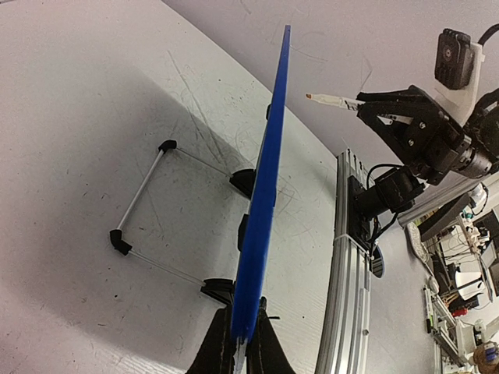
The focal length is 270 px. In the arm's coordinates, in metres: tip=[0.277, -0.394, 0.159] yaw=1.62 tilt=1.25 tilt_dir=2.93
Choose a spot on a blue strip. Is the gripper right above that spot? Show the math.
Blue strip: at (252, 261)
Going straight down, the gripper lands at: (133, 338)
Offset right in the picture ≈ -0.026 m (measured parallel to the ground, though from here the point appears right of the landing spot)
Offset up in the picture ≈ 0.003 m
Picture right, in the arm's axes = (cos(yaw), sin(yaw)) = (cos(1.62), sin(1.62)) = (-0.049, 0.999)
Picture up, in the arm's axes = (-sin(yaw), cos(yaw)) = (-0.999, -0.049)
Move = offset right × picture right + offset up × picture up = -0.026 × (-0.049, 0.999) + 0.003 × (-0.999, -0.049) = (-0.002, -0.026) m
New position = tip + move = (0.277, -0.394) + (-0.002, -0.026) = (0.275, -0.420) m
Length of the move = √((-0.002)² + (-0.026)²) = 0.026 m
Lined up (within 0.02 m)? 0.026 ≥ 0.02, so no
